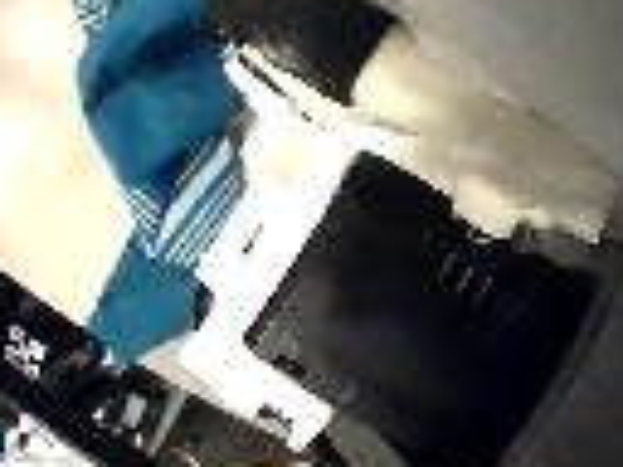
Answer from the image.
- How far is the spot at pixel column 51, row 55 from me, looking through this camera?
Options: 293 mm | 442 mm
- 293 mm
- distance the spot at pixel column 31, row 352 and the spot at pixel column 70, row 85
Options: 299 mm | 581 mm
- 299 mm
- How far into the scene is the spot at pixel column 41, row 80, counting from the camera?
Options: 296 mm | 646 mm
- 296 mm
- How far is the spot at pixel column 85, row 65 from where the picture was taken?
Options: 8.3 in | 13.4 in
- 8.3 in
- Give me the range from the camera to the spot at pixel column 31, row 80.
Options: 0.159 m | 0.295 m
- 0.295 m
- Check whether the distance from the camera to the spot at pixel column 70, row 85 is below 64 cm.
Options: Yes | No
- Yes
